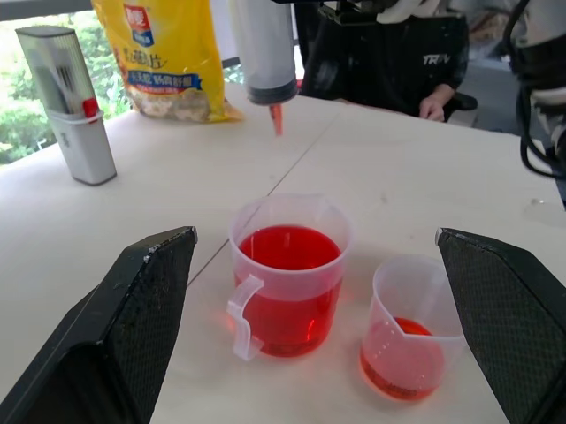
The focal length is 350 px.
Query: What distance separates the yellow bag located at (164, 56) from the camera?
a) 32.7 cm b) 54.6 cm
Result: b
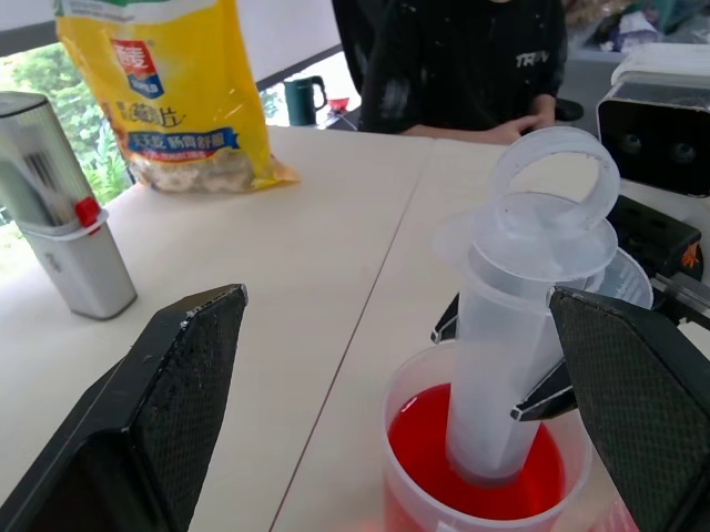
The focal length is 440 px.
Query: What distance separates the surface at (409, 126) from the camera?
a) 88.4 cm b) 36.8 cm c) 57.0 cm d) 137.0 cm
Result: a
